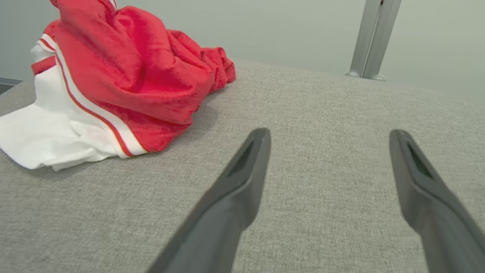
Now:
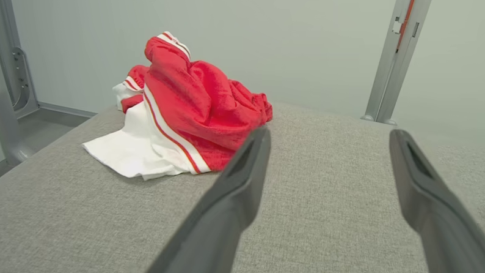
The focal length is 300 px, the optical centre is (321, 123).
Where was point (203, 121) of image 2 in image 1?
[129, 86]
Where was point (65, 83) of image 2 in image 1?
[5, 51]
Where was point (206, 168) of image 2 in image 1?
[139, 149]
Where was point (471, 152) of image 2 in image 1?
[473, 108]
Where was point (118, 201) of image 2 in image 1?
[17, 203]
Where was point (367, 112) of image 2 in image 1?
[352, 67]
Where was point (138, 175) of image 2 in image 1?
[44, 165]
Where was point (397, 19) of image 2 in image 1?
out of view
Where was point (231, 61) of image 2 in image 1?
[193, 15]
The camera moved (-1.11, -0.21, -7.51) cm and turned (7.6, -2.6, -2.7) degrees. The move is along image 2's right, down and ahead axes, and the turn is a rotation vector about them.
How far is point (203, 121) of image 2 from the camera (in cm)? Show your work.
In image 1: (129, 86)
Lens distortion: small
Without the rotation = (129, 86) rotated by (-7.6, 2.6, 2.7) degrees = (150, 118)
Shift in x = 150 - 203 = -53 px
Pixels from centre = 150 - 321 = -171 px
Depth = (focal length · move right - pixels from centre · move ahead) / shift = (300 · (-1.11) - (-171) · (-7.51)) / (-53) = (-333 - 1284.21) / (-53) = -1617.21 / (-53) = 30.5 cm
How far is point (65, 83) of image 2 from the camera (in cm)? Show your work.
In image 1: (5, 51)
Lens distortion: too large to triangulate
Depth ≈ 82.9 cm
